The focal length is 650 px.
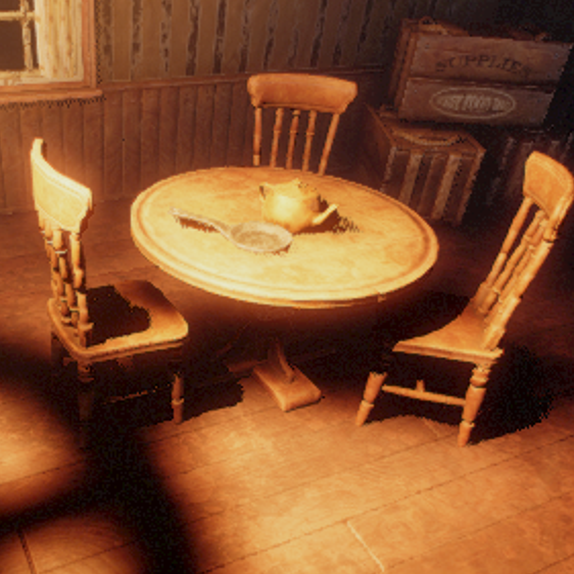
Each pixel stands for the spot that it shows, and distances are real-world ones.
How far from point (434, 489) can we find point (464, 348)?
62cm

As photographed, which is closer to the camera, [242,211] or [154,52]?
[242,211]

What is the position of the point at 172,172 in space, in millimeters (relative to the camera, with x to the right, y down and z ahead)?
(-953, -900, 5352)

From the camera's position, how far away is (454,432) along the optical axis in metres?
3.28

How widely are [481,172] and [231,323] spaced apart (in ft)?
9.76

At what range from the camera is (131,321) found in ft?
9.00

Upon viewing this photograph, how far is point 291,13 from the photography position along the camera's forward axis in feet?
17.6

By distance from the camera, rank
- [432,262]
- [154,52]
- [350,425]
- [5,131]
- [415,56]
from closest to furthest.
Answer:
[432,262], [350,425], [5,131], [154,52], [415,56]

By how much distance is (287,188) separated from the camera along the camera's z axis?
119 inches

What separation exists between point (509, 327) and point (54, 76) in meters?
3.36

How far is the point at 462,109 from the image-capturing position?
5.49m

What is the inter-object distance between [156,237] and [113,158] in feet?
7.94

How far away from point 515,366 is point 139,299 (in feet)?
7.09

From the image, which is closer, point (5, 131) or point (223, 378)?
point (223, 378)

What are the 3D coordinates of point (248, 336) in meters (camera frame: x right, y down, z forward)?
(-0.22, 0.26, 3.39)

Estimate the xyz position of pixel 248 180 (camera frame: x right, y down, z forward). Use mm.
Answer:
(-230, -537, 3546)

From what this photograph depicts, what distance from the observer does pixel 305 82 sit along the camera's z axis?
3856 mm

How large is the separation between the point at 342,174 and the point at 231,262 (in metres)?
3.69

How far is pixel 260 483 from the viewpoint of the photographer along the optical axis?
2752 millimetres

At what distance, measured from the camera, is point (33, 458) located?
264 cm

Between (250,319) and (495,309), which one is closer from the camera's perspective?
(495,309)

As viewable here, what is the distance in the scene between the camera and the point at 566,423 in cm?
348

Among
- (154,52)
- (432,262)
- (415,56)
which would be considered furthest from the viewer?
(415,56)
